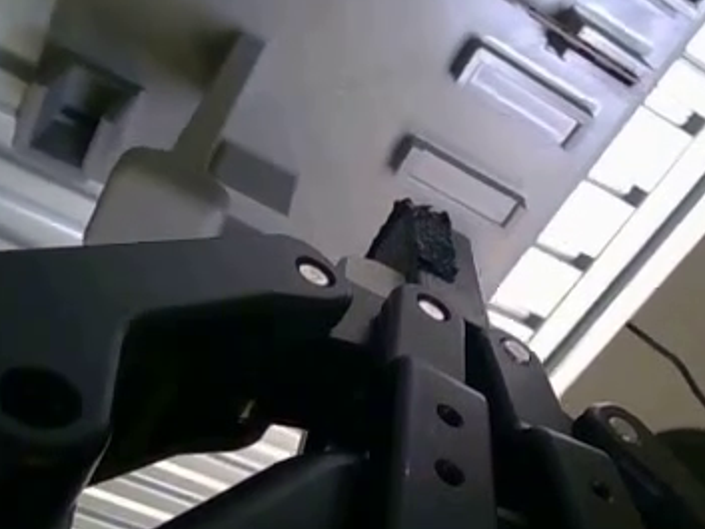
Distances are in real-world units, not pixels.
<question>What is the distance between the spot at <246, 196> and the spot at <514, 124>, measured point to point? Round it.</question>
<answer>4 inches.</answer>
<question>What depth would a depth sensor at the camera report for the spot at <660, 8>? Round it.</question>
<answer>12 inches.</answer>
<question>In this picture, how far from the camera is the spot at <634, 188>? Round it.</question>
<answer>14 inches.</answer>
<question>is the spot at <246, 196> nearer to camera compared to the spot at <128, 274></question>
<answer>No.</answer>
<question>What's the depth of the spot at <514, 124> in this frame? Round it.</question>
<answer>13 inches.</answer>
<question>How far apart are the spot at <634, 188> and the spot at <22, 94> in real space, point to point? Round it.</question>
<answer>10 inches.</answer>
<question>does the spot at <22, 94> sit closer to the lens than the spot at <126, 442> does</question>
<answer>No.</answer>
